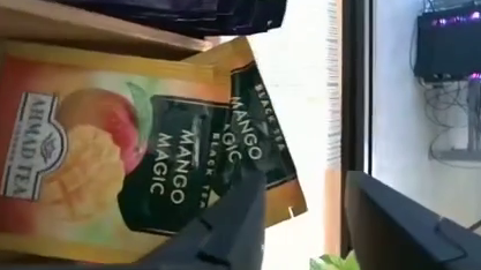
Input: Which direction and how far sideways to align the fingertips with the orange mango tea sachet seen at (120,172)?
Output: 5.8 centimeters left, roughly.
